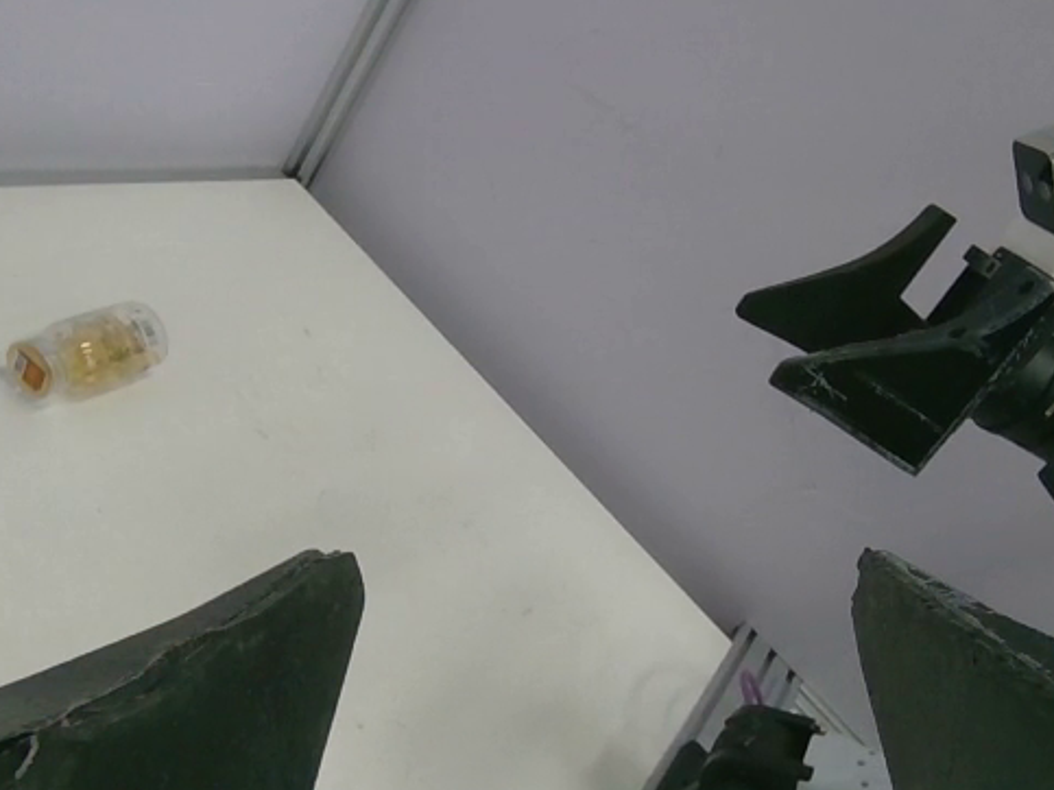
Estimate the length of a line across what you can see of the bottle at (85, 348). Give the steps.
Physical size ≈ 5.2 cm
Edge pixels: (77, 317), (98, 391)
Size in the image = √((98 − 77)² + (391 − 317)²) = 77 px
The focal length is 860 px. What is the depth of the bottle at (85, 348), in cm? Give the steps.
Distance = focal length × physical size / size in the image = 860 × 5.2 / 77 = 58.1 cm
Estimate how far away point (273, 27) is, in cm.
80.5
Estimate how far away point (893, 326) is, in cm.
47.0
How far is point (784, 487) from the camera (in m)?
0.877
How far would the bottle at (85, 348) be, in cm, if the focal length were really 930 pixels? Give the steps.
Distance = focal length × physical size / size in the image = 930 × 5.2 / 77 = 62.8 cm
